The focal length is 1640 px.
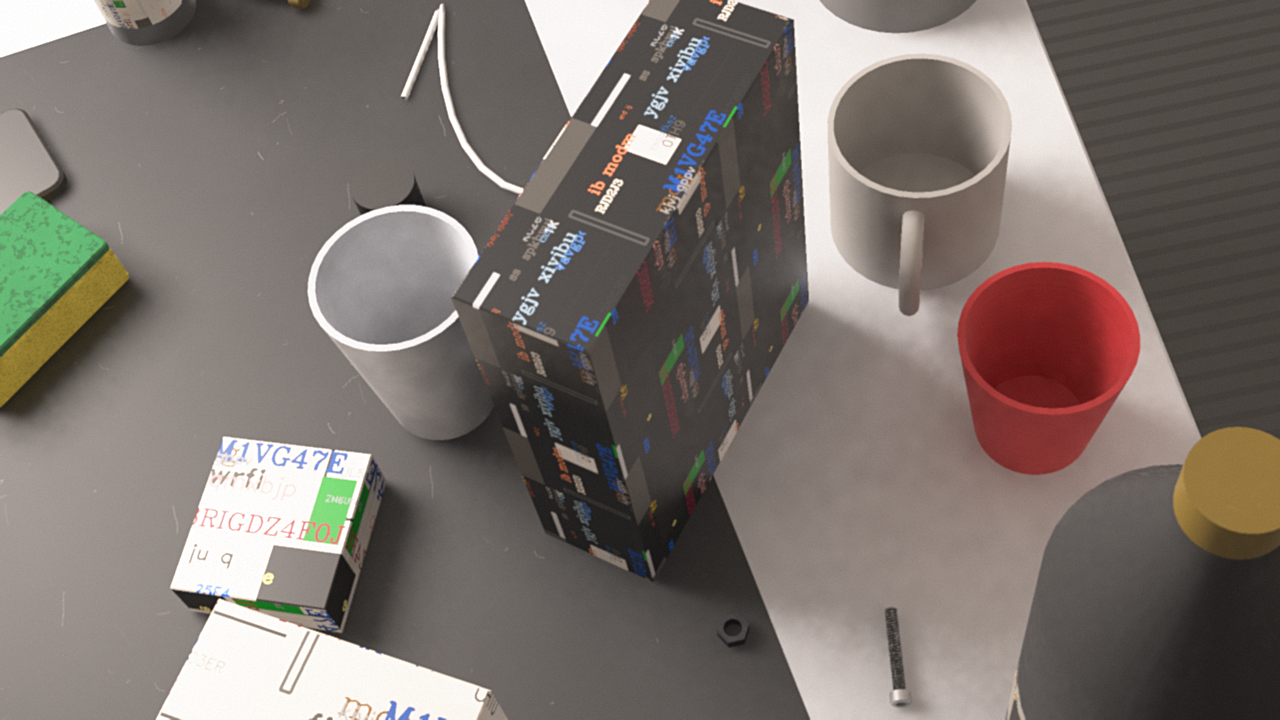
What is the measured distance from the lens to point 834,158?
773 mm

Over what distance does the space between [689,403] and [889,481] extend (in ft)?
0.396

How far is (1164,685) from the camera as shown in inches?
17.82

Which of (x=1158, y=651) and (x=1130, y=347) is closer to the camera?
(x=1158, y=651)

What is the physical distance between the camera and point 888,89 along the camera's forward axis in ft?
2.659

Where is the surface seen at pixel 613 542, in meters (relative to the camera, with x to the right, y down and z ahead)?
(-0.012, 0.082, 0.735)

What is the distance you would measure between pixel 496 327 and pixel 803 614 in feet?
0.745

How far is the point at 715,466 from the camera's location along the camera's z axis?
0.777m

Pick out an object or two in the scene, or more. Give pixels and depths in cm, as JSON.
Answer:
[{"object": "box", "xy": [281, 532], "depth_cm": 75.8}]

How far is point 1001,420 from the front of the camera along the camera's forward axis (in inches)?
28.04

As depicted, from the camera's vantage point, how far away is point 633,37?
64.9 centimetres

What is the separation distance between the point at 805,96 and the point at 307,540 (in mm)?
358

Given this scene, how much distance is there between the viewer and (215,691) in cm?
67.3

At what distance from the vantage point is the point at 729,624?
0.739 m

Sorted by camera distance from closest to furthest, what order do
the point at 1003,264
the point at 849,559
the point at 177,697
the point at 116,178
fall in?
the point at 177,697
the point at 849,559
the point at 1003,264
the point at 116,178

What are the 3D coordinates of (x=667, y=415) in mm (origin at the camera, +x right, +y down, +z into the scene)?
(11, 23, 683)

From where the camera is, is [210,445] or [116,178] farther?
[116,178]

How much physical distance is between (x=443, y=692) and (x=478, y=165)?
0.330 m
